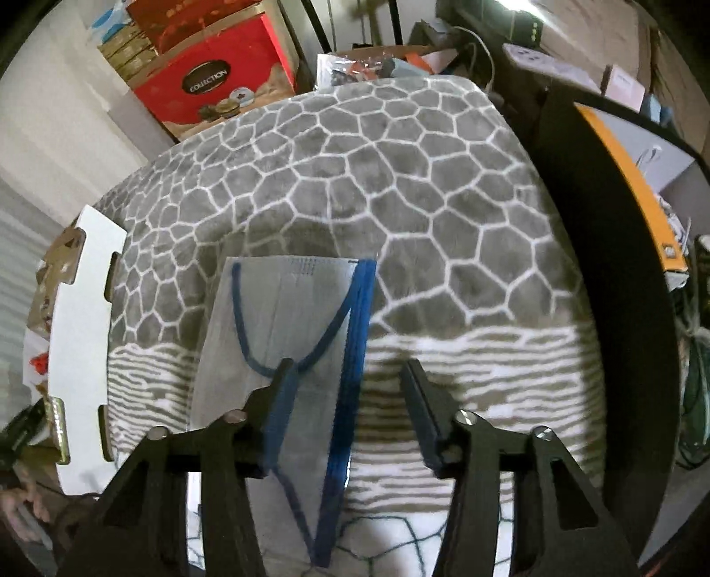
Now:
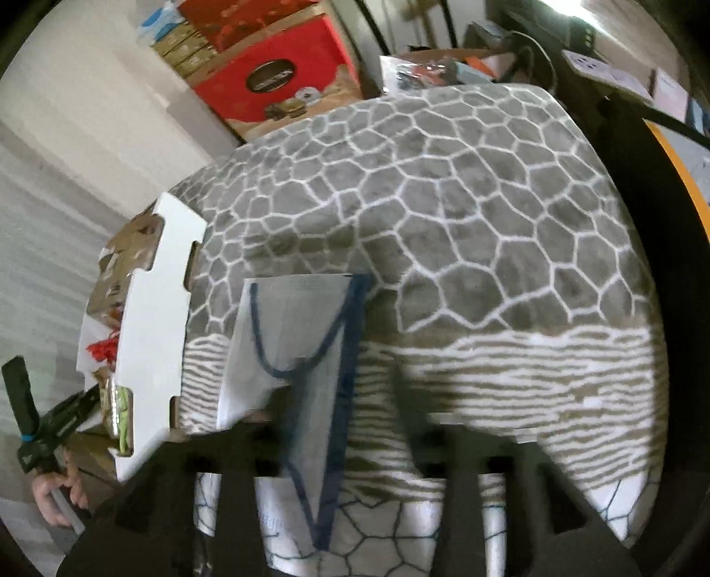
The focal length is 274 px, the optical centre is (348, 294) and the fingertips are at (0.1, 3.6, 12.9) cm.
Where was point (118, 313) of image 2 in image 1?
[48, 326]
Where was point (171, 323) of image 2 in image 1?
[94, 335]
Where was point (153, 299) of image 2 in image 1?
[76, 312]
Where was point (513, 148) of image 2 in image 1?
[418, 140]
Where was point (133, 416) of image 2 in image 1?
[66, 426]
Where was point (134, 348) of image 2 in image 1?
[62, 359]
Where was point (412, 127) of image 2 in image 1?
[315, 126]
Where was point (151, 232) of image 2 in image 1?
[74, 245]
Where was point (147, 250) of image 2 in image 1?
[71, 264]
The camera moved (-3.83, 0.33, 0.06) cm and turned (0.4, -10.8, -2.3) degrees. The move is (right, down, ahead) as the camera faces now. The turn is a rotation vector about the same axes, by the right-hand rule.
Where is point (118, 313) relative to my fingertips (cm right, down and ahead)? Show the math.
Same point in image 1: (48, 326)
Lens distortion: too large to triangulate
Depth by eye: about 16.4 cm
Right of the camera: about -18.7 cm
Down from the camera: about 1.5 cm
Offset = (right, down, depth) - fingertips = (-18.7, 1.5, 16.4) - (0.1, 3.6, 12.9) = (-18.8, -2.1, 3.5) cm
Between the fingers? no
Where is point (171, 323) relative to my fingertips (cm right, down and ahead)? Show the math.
Same point in image 1: (94, 335)
Lens distortion: too large to triangulate
Depth by eye: about 19.7 cm
Right of the camera: about -15.1 cm
Down from the camera: about 2.5 cm
Offset = (right, down, depth) - fingertips = (-15.1, 2.5, 19.7) - (0.1, 3.6, 12.9) = (-15.2, -1.1, 6.8) cm
Between the fingers? no
